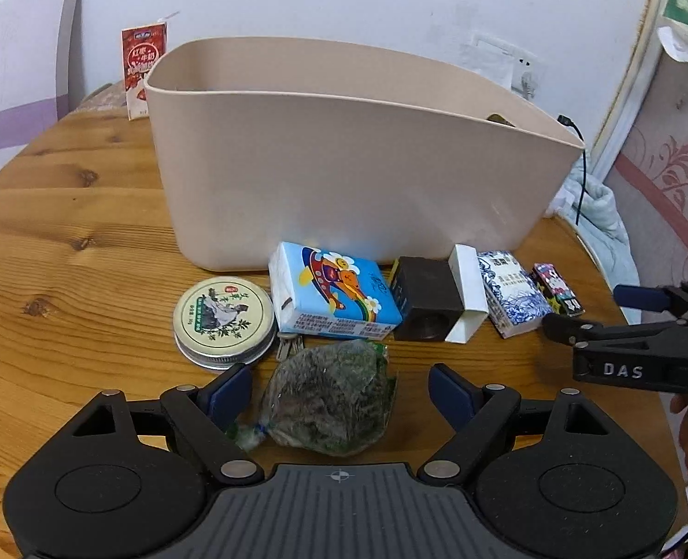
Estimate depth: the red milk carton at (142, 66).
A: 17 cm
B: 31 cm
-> B
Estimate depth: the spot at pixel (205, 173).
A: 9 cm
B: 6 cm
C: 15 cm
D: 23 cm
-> C
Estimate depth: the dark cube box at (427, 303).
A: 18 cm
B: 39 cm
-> A
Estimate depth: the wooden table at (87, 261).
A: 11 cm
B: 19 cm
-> B
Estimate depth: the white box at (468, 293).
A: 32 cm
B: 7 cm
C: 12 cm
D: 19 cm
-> D
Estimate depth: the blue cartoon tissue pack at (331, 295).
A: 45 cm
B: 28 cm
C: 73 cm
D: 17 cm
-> D
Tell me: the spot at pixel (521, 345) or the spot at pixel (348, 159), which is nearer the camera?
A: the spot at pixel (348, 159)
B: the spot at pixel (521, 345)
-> A
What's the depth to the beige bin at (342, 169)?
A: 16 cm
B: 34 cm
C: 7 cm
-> A
